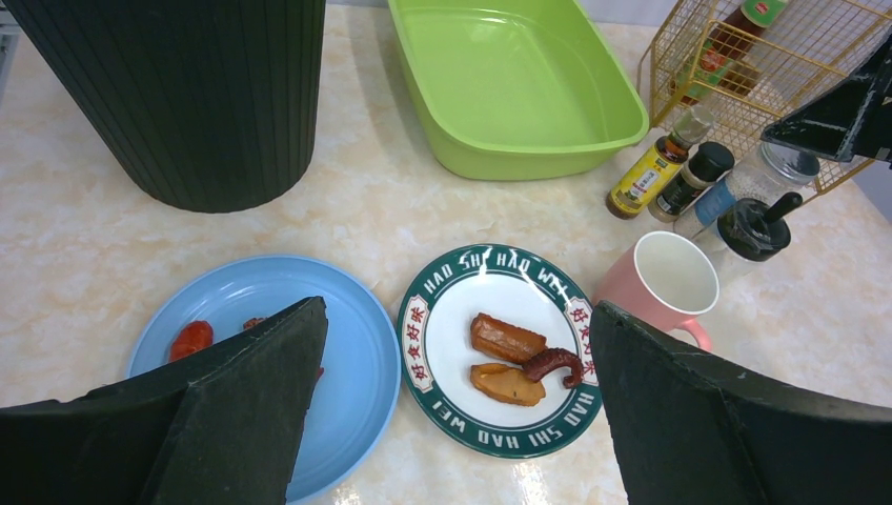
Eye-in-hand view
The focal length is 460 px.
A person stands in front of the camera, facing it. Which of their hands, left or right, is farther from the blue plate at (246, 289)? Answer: left
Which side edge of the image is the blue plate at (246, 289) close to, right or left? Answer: left
